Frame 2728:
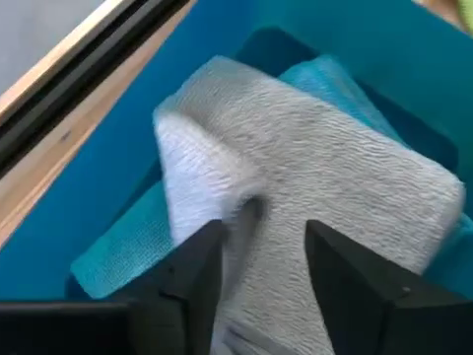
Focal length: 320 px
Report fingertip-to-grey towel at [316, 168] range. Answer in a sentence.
The distance from the fingertips to the grey towel at [316, 168] is 6.2 cm.
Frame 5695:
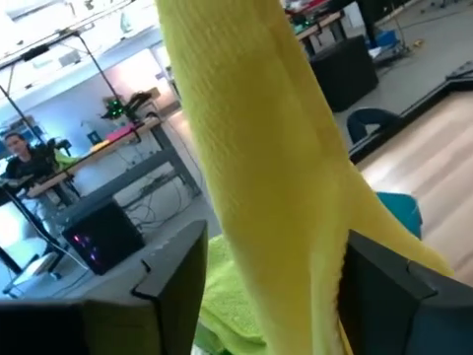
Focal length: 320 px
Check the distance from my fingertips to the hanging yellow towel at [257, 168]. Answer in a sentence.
The hanging yellow towel at [257, 168] sits 2.6 cm from the gripper's fingertips.
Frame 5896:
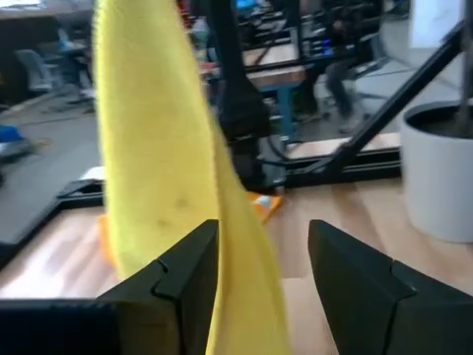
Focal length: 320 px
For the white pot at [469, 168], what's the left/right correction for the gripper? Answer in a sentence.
Laterally, the white pot at [469, 168] lies away from the gripper tips by 22.1 cm to the right.
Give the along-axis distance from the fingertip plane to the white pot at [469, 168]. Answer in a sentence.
The forward offset of the white pot at [469, 168] from the gripper's fingertips along the approach axis is 20.9 cm.
